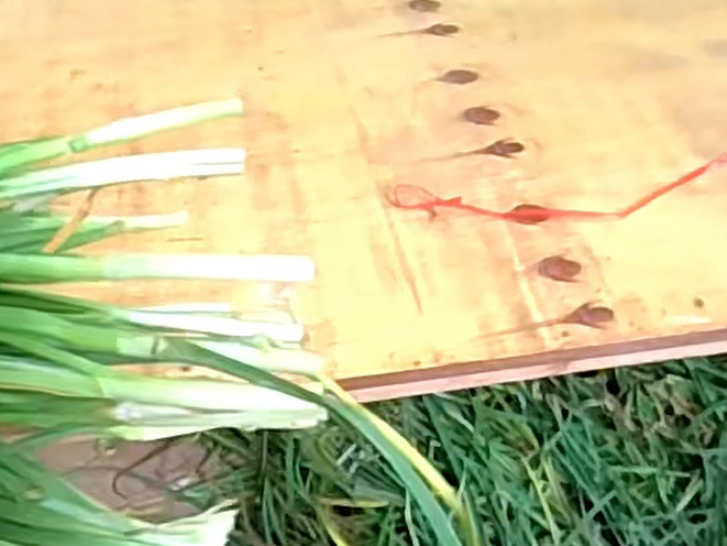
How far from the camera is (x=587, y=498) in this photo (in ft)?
3.446

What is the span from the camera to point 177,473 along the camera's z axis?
1.105 m

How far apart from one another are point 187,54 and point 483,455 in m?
0.622

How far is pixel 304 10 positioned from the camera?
2.411 ft

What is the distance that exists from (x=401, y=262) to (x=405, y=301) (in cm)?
3.1

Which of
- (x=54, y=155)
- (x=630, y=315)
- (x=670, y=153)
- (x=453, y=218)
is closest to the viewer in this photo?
(x=54, y=155)

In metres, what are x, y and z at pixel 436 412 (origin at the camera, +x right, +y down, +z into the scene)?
(0.093, 0.178, 1.065)

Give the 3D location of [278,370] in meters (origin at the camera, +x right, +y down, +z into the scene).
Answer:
(-0.023, 0.027, 0.231)

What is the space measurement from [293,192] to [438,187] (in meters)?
0.099

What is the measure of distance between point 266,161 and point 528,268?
0.199 meters

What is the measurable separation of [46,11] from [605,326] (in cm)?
53.3

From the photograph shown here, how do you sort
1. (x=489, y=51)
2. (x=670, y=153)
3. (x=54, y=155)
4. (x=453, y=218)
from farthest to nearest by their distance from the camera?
(x=489, y=51)
(x=670, y=153)
(x=453, y=218)
(x=54, y=155)

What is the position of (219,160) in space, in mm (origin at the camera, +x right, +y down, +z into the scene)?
(-58, -45, 332)

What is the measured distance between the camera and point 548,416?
3.568 feet

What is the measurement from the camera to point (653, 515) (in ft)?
3.432

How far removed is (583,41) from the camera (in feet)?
2.339

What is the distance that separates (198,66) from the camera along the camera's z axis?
2.193 feet

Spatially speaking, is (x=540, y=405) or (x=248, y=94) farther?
(x=540, y=405)

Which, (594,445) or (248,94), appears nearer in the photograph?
(248,94)

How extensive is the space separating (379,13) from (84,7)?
0.841 feet

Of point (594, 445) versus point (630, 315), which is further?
point (594, 445)

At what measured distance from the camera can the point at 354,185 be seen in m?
0.571

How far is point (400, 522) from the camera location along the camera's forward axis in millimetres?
988
